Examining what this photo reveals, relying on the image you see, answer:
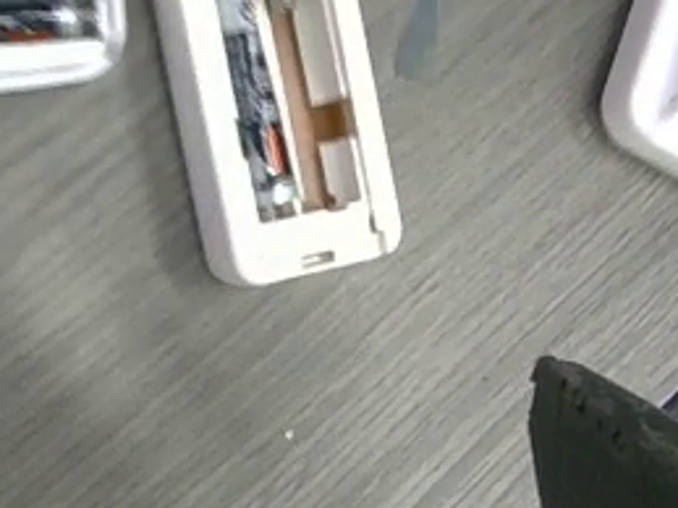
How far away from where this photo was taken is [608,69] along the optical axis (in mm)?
245

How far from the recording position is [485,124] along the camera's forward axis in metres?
0.23

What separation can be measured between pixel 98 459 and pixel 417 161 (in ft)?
0.30

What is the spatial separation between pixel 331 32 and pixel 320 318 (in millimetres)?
59

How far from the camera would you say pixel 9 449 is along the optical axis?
19.1 centimetres

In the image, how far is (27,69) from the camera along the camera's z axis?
7.08 inches

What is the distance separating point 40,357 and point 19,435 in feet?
0.05

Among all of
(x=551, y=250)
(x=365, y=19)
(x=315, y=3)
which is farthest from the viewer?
(x=551, y=250)

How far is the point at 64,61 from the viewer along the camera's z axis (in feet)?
0.60

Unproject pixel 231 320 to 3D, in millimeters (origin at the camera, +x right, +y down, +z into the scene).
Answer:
(-22, 14, 209)

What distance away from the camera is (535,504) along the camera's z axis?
0.24 metres

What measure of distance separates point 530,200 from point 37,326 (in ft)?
0.37

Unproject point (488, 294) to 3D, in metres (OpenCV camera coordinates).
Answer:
(0.033, 0.009, 0.233)

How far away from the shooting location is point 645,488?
0.11 m

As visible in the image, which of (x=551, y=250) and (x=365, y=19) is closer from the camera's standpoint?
(x=365, y=19)

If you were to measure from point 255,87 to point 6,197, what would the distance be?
0.168 feet

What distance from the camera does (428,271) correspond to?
0.744 ft

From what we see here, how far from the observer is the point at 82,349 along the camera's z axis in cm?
19.7

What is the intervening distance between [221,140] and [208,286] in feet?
0.10

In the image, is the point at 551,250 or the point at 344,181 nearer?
the point at 344,181

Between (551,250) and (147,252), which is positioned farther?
(551,250)

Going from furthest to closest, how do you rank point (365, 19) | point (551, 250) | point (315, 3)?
point (551, 250) → point (365, 19) → point (315, 3)

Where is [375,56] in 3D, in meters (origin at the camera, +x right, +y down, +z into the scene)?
(0.008, -0.042, 0.221)
